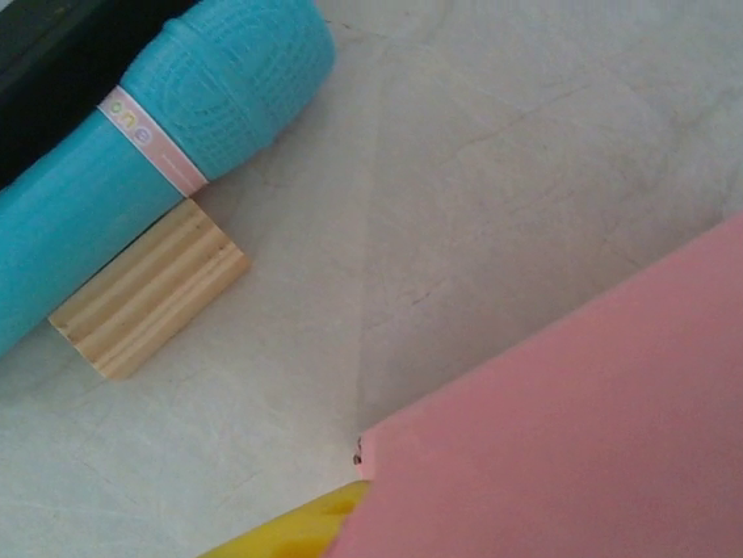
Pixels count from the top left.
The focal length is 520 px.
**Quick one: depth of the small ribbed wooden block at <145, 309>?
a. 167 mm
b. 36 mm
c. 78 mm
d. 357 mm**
a

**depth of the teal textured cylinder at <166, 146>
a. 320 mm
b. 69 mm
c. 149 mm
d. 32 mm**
c

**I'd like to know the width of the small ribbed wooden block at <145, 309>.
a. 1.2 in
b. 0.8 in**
a

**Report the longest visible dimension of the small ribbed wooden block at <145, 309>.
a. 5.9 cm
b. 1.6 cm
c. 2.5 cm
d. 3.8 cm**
a

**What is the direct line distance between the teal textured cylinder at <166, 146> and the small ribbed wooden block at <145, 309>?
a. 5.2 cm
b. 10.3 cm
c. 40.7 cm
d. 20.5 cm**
a

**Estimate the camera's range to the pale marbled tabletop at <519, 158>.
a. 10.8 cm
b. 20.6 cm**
b

